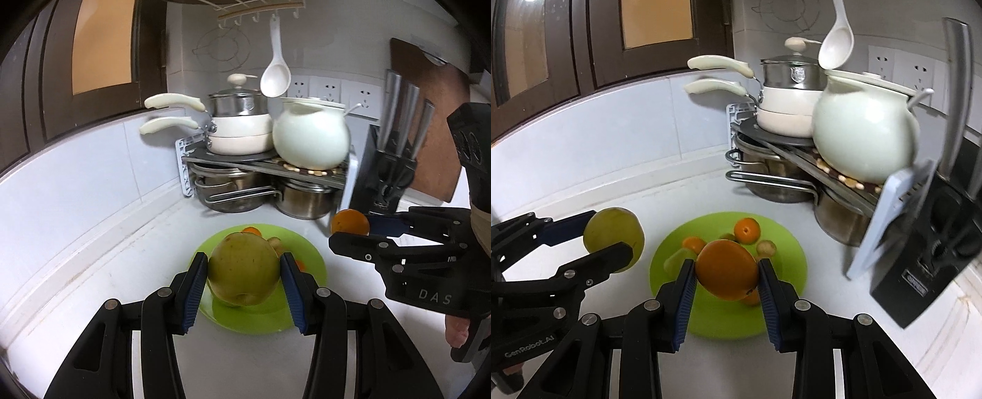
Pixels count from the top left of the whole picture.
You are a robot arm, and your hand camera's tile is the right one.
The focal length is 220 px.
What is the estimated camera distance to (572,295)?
0.262 ft

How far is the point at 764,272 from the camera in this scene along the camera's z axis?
103 millimetres

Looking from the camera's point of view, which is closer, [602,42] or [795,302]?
[795,302]

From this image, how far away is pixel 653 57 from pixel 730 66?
0.700ft

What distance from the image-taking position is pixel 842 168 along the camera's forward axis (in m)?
0.24

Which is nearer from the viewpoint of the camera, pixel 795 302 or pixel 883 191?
pixel 795 302

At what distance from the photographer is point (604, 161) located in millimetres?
430

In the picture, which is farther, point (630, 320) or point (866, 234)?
point (866, 234)

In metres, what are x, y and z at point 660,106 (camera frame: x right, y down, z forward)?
(-0.167, -0.208, 0.427)

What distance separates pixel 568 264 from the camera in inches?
3.67

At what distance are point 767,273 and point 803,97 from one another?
317 mm

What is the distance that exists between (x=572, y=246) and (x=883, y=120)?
541mm

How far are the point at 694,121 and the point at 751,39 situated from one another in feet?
0.82

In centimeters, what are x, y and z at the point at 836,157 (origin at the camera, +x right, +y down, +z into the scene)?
(12.4, -5.3, 24.2)

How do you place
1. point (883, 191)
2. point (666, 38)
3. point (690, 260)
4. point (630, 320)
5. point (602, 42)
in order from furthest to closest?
point (666, 38)
point (602, 42)
point (883, 191)
point (690, 260)
point (630, 320)

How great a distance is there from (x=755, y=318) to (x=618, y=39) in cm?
61.0

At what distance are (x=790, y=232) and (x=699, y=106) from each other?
34.3 centimetres

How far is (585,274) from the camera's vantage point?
0.10 meters

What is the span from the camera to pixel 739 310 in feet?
0.79

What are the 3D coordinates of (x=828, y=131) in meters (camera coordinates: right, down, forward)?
(0.112, -0.083, 0.235)

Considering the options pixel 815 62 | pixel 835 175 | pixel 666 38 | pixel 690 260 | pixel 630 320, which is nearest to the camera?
pixel 630 320

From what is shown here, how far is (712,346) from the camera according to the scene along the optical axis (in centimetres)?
20.8

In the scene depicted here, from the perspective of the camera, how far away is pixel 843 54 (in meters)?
0.25
